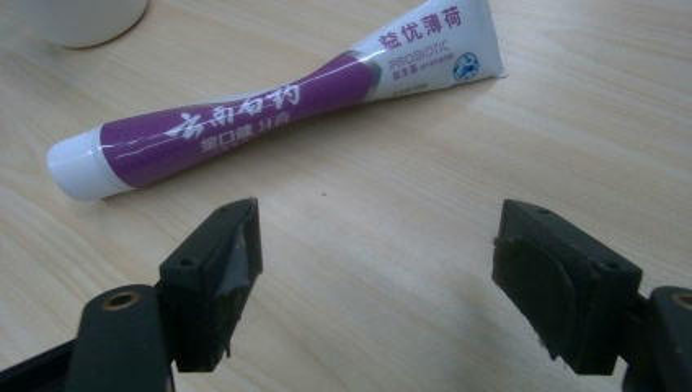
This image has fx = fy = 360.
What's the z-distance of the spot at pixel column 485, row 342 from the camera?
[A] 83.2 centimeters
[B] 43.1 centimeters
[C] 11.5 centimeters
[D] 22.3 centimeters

[C]

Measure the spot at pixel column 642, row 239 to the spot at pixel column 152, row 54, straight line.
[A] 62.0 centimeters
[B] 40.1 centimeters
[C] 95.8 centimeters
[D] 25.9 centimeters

[D]

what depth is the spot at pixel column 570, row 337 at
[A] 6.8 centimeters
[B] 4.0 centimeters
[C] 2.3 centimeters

[A]

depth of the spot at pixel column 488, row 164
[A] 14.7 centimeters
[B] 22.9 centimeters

[A]

